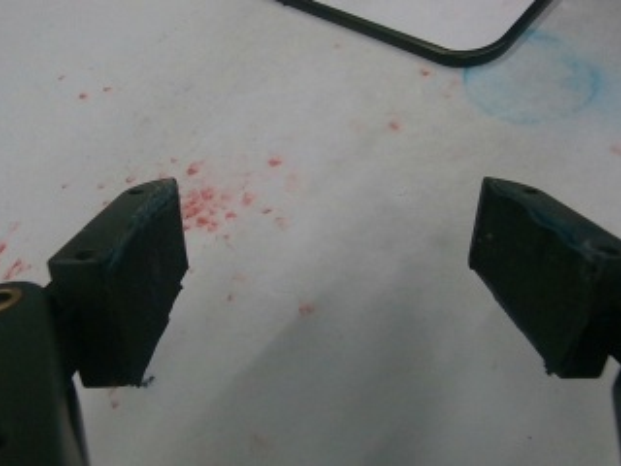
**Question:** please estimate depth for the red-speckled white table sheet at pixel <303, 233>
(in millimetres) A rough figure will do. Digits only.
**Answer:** 139

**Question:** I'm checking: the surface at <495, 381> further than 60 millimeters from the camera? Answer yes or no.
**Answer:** Yes

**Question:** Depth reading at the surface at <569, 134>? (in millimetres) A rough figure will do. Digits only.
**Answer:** 138

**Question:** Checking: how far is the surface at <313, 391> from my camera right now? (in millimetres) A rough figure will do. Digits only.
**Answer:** 114

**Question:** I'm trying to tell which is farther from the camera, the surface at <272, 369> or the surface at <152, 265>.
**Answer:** surface at <272, 369>

